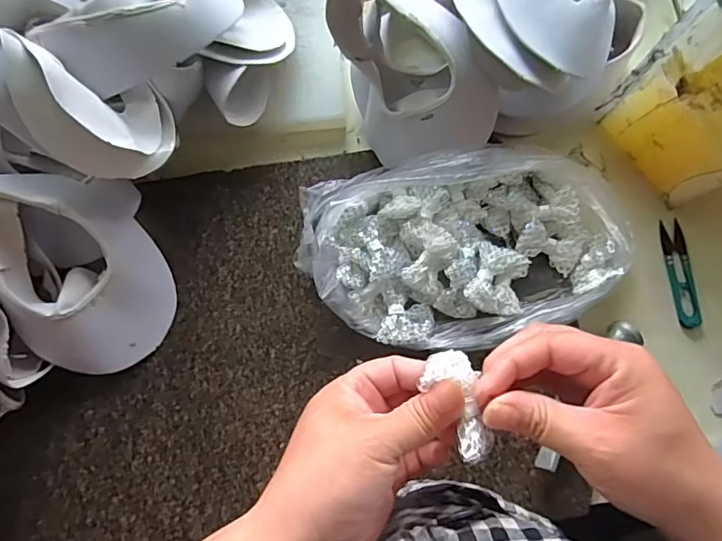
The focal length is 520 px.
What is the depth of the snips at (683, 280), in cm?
48.8
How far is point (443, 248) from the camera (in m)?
0.432
